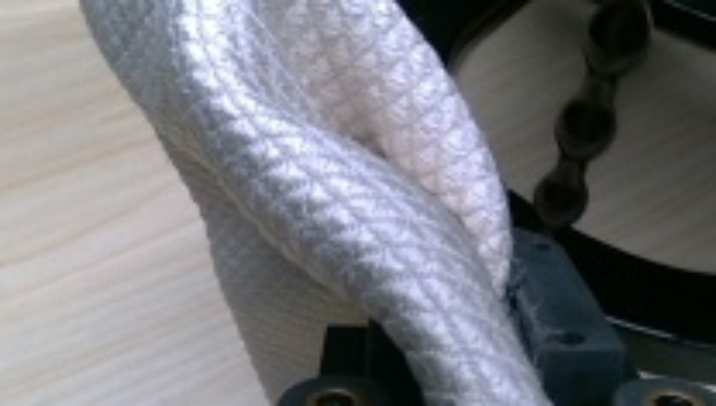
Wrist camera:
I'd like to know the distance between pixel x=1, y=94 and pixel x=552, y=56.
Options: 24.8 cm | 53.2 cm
24.8 cm
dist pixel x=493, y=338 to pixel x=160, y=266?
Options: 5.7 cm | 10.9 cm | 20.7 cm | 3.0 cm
20.7 cm
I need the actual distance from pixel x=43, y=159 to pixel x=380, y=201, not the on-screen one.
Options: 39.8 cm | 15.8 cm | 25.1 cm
25.1 cm
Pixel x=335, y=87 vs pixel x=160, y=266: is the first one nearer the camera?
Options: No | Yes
Yes
